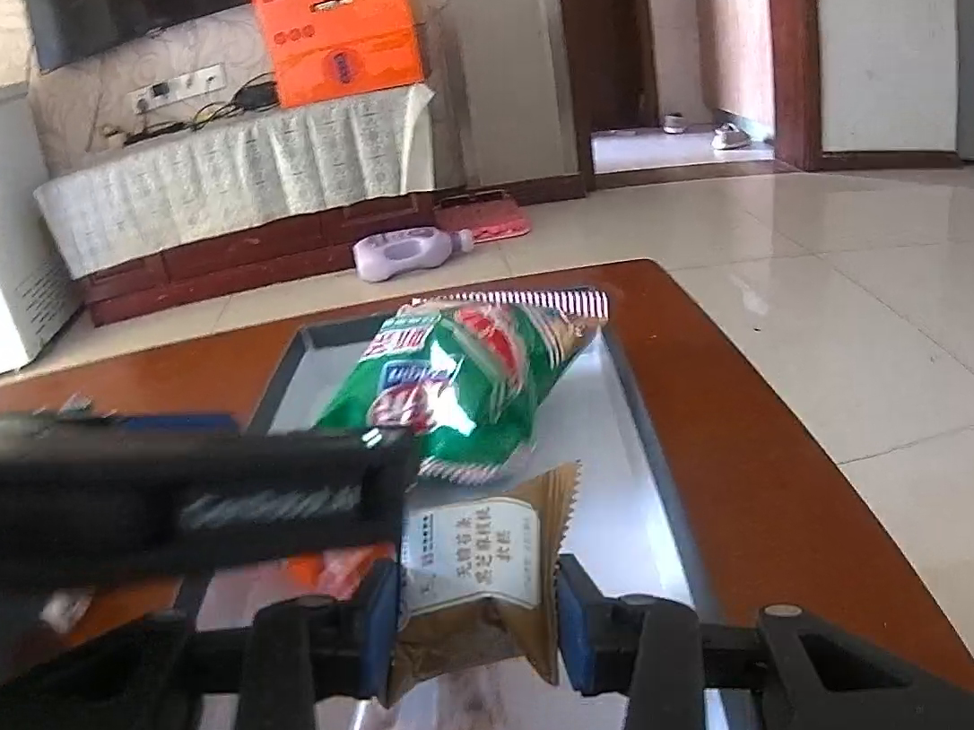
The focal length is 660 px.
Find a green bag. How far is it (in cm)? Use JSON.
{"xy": [460, 388], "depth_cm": 25.3}
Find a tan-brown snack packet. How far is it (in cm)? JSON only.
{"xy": [482, 568], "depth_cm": 12.4}
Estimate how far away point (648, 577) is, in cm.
22.8
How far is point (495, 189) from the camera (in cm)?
223.0
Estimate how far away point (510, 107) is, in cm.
208.7
